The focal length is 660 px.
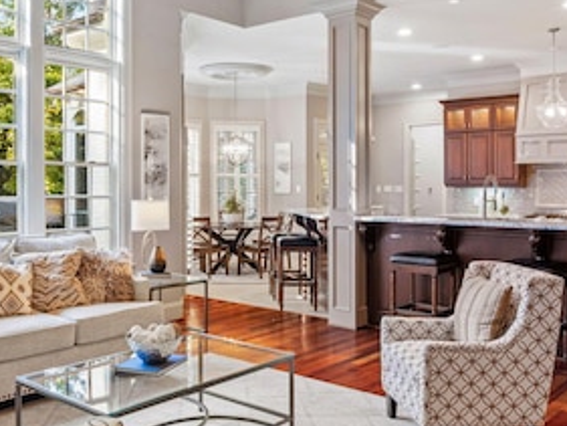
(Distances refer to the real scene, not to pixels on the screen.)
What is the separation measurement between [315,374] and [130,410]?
2.11 metres

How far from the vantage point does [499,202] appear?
9744mm

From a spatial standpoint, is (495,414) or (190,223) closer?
(495,414)

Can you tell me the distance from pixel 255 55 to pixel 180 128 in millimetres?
2465

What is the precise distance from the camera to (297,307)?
6.76 metres

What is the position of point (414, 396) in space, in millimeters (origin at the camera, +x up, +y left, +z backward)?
(-872, -615, -3224)

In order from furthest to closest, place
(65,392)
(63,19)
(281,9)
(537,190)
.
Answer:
(537,190)
(281,9)
(63,19)
(65,392)

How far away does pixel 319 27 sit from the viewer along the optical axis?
686 centimetres

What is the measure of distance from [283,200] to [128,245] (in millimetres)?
5276

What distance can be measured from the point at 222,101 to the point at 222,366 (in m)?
8.20

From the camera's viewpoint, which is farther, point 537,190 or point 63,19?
point 537,190

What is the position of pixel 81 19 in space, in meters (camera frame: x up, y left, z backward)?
(1.69, 1.76, -5.57)

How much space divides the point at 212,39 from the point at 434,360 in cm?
528

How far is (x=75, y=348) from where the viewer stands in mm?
4001

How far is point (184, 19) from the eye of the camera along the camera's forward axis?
21.2 feet

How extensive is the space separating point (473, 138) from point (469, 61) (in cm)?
126

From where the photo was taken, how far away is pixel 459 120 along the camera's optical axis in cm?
991

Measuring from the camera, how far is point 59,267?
437 centimetres

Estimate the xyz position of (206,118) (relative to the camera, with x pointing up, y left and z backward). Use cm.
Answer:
(157, 129, -1074)

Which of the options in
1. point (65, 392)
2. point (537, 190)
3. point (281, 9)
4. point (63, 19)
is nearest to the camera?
point (65, 392)

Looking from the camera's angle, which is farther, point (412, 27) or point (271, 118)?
point (271, 118)

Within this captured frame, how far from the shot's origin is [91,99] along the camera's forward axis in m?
5.71

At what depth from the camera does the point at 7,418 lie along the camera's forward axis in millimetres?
3589
